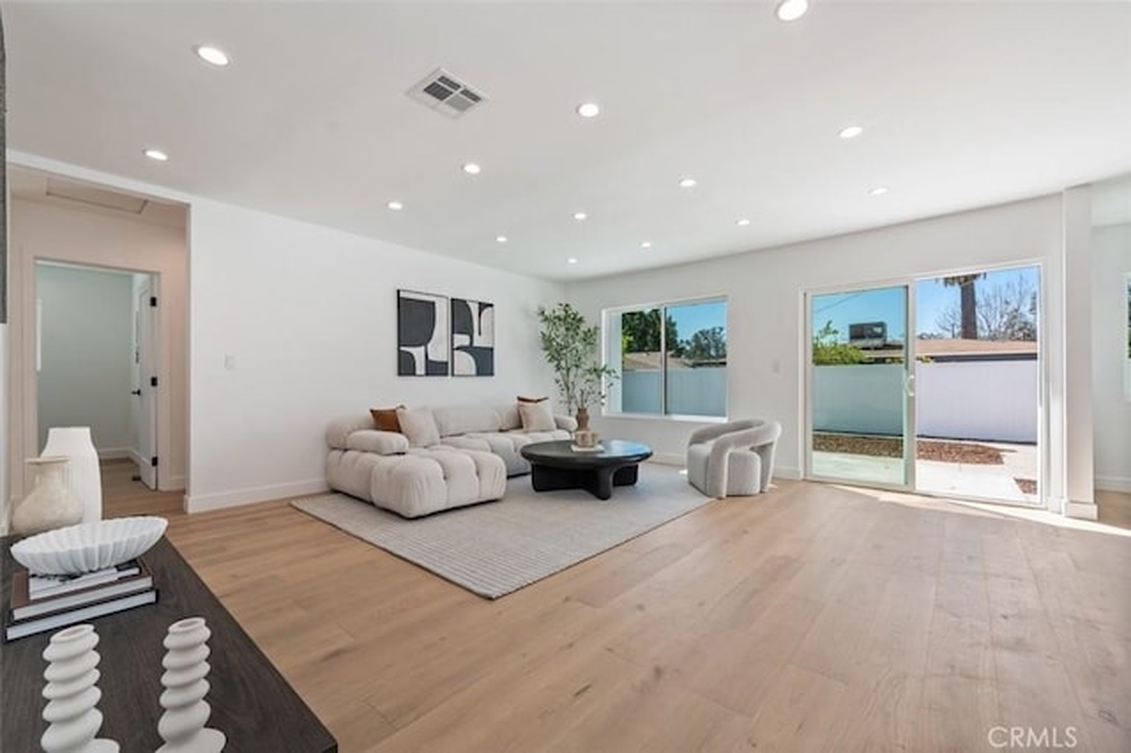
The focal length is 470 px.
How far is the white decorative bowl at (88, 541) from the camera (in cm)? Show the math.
Edge pixels: (16, 562), (168, 524)
Physical size ≈ 39.4 cm
Size in the image = √((168 - 16)² + (562 - 524)²) = 157 px
Depth = focal length · physical size / size in the image = 470 · 39.4 / 157 = 117.9 cm
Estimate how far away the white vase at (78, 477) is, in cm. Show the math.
Edge pixels: (72, 426), (83, 521)
Physical size ≈ 33.0 cm
Size in the image = √((83 - 72)² + (521 - 426)²) = 96 px
Depth = focal length · physical size / size in the image = 470 · 33.0 / 96 = 161.6 cm
